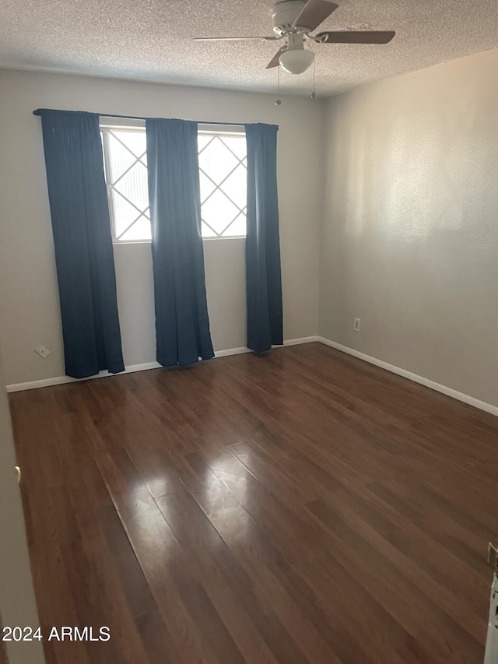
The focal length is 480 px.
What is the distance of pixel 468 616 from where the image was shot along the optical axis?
1.67 metres

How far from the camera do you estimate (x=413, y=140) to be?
366cm

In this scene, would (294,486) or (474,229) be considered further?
(474,229)

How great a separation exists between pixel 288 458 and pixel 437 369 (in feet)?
5.34

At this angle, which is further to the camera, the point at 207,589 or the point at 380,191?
the point at 380,191

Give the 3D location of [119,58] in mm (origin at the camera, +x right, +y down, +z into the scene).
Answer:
(-861, -1815, 3164)

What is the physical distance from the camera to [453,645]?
1.56m

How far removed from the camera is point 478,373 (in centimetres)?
339

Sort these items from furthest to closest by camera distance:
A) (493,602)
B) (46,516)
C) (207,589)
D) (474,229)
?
(474,229) → (46,516) → (207,589) → (493,602)

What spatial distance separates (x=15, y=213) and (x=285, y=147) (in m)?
2.47

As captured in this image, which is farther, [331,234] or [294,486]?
[331,234]

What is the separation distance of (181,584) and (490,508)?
1.48 meters

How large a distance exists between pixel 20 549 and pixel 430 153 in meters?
3.62

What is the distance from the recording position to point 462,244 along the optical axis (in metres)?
3.38

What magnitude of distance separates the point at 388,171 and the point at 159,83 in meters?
2.01

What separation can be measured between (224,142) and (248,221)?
741mm

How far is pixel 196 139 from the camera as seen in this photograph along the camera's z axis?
13.3 ft

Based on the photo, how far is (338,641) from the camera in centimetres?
158

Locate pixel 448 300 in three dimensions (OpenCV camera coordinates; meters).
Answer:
(1.48, -0.24, 3.54)

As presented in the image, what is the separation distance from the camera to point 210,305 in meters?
4.50

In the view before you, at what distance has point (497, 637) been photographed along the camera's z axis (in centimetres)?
109

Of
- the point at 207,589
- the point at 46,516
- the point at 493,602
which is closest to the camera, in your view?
the point at 493,602

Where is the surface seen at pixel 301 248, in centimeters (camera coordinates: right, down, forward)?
(53, -85, 484)
